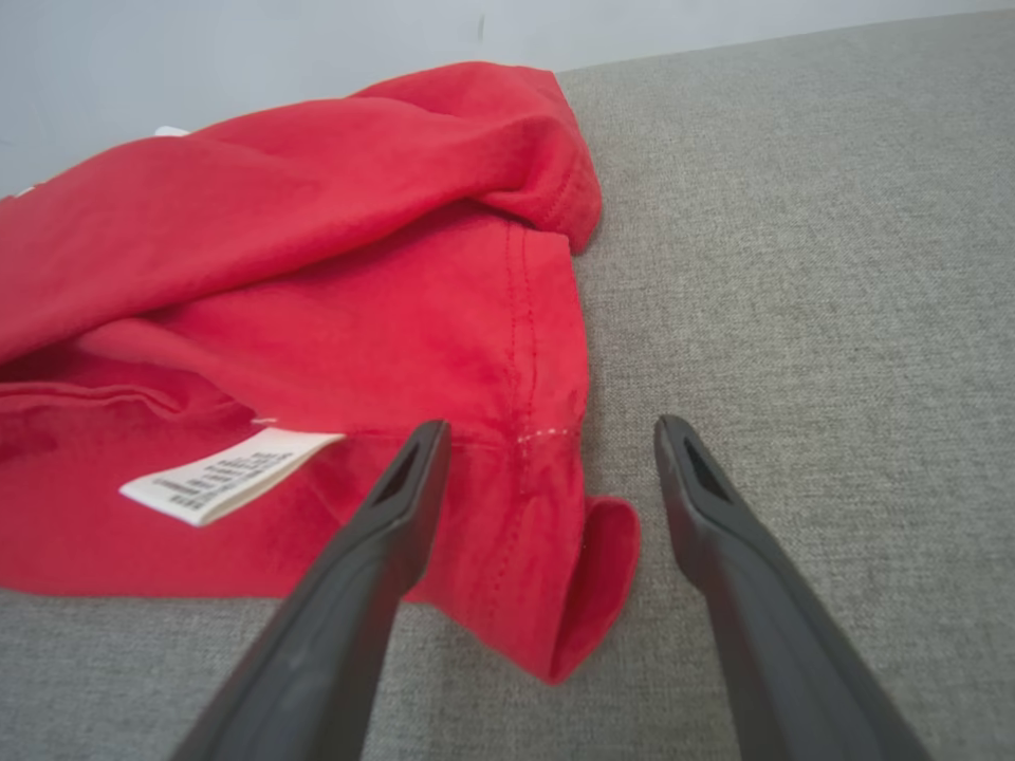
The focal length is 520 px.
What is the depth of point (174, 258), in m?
0.143
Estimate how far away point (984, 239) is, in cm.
15.3
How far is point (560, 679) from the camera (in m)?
0.099
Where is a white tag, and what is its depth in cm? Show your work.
Location: (201, 489)
Endpoints: (153, 508), (343, 435)
Size in the image = √((343 − 153)² + (508 − 435)²) = 204 px
Physical size ≈ 3.7 cm
Depth = focal length × physical size ÷ size in the image = 520 × 3.7 ÷ 204 = 9.4 cm
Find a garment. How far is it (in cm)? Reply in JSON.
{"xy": [290, 267], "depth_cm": 14.6}
